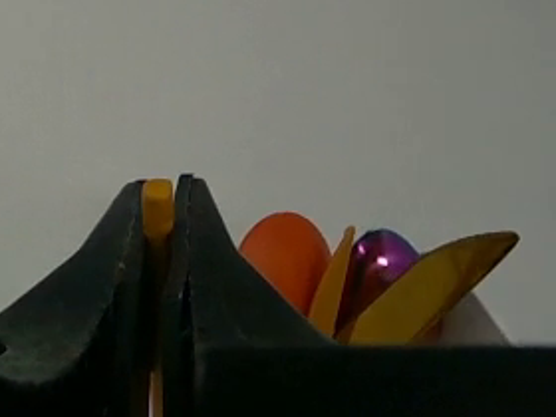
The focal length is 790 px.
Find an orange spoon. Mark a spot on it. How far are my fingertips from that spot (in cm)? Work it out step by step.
Where the fingertips would meet: pixel (166, 199), depth ≈ 14.9 cm
Orange spoon: pixel (284, 257), depth ≈ 21.2 cm
Forward = object depth − fingertip depth = 21.2 − 14.9 = 6.3 cm
Right of the fingertips ≈ 3.0 cm
Down from the fingertips ≈ 2.4 cm
Straight-line distance = √(forward² + right² + down²) = √(6.3² + 3.0² + 2.4²) = 7.4 cm
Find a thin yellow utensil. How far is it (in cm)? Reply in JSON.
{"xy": [159, 203], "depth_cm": 12.8}
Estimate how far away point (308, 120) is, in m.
0.415
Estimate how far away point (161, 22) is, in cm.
42.4
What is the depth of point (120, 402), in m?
0.064
